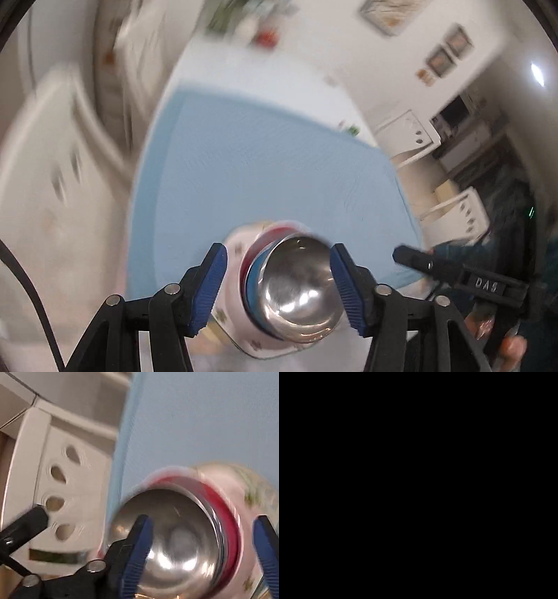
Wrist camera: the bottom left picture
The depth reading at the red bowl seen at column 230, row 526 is 7 in.
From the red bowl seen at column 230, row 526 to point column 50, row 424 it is 18 in.
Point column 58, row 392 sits 40 in from the camera.
